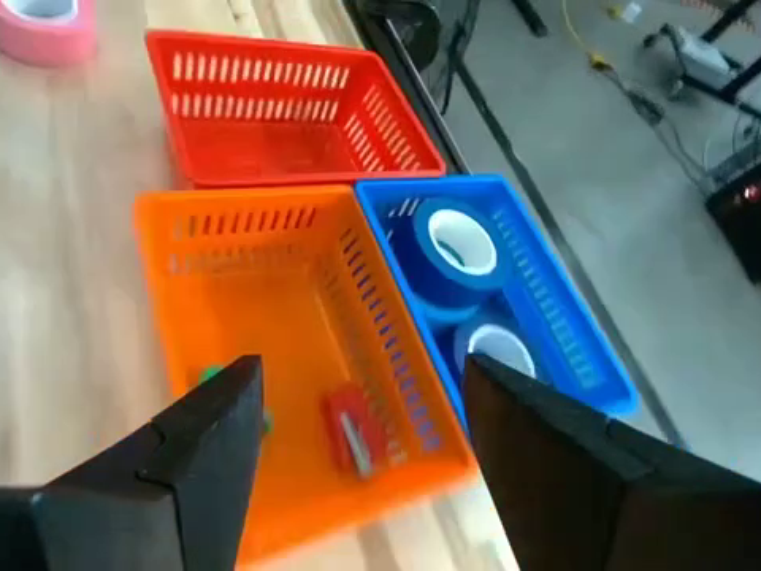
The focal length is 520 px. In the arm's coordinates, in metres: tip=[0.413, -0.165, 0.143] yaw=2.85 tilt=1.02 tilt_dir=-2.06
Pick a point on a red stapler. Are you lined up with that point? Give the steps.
Red stapler: pixel (351, 435)
Going straight down, the gripper lands at: (240, 516)
Offset right in the image ≈ 0.046 m
Offset up in the image ≈ 0.036 m
Image right, in the arm's axes = (cos(yaw), sin(yaw)) = (cos(2.85), sin(2.85)) = (-0.958, 0.287)
Image up, in the arm's axes = (-sin(yaw), cos(yaw)) = (-0.287, -0.958)
Move = offset right × image right + offset up × image up = 0.046 × (-0.958, 0.287) + 0.036 × (-0.287, -0.958) = (-0.054, -0.021) m
Target = tip + move = (0.413, -0.165) + (-0.054, -0.021) = (0.359, -0.186) m
Distance to move = √((-0.054)² + (-0.021)²) = 0.058 m
Lined up (within 0.02 m)? 0.058 ≥ 0.02, so no
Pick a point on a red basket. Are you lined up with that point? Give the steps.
Red basket: pixel (273, 103)
Going straight down, the gripper lands at: (240, 516)
Offset right in the image ≈ -0.007 m, ignoring height (the point only appears right of the landing spot because of the viewpoint)
Offset up in the image ≈ 0.253 m
Image right, in the arm's axes = (cos(yaw), sin(yaw)) = (cos(2.85), sin(2.85)) = (-0.958, 0.287)
Image up, in the arm's axes = (-sin(yaw), cos(yaw)) = (-0.287, -0.958)
Move = offset right × image right + offset up × image up = -0.007 × (-0.958, 0.287) + 0.253 × (-0.287, -0.958) = (-0.066, -0.244) m
Target = tip + move = (0.413, -0.165) + (-0.066, -0.244) = (0.347, -0.409) m
Distance to move = √((-0.066)² + (-0.244)²) = 0.253 m
Lined up (within 0.02 m)? 0.253 ≥ 0.02, so no
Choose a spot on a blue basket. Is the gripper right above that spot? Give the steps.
Blue basket: pixel (550, 302)
Going straight down, the gripper lands at: (240, 516)
Offset right in the image ≈ 0.161 m
Offset up in the image ≈ 0.117 m
Image right, in the arm's axes = (cos(yaw), sin(yaw)) = (cos(2.85), sin(2.85)) = (-0.958, 0.287)
Image up, in the arm's axes = (-sin(yaw), cos(yaw)) = (-0.287, -0.958)
Move = offset right × image right + offset up × image up = 0.161 × (-0.958, 0.287) + 0.117 × (-0.287, -0.958) = (-0.188, -0.066) m
Target = tip + move = (0.413, -0.165) + (-0.188, -0.066) = (0.225, -0.231) m
Distance to move = √((-0.188)² + (-0.066)²) = 0.199 m
Lined up (within 0.02 m)? 0.199 ≥ 0.02, so no
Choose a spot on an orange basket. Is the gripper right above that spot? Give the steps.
Orange basket: pixel (279, 318)
Going straight down, the gripper lands at: (240, 516)
Offset right in the image ≈ 0.011 m
Offset up in the image ≈ 0.100 m
Image right, in the arm's axes = (cos(yaw), sin(yaw)) = (cos(2.85), sin(2.85)) = (-0.958, 0.287)
Image up, in the arm's axes = (-sin(yaw), cos(yaw)) = (-0.287, -0.958)
Move = offset right × image right + offset up × image up = 0.011 × (-0.958, 0.287) + 0.100 × (-0.287, -0.958) = (-0.039, -0.093) m
Target = tip + move = (0.413, -0.165) + (-0.039, -0.093) = (0.374, -0.258) m
Distance to move = √((-0.039)² + (-0.093)²) = 0.101 m
Lined up (within 0.02 m)? 0.101 ≥ 0.02, so no
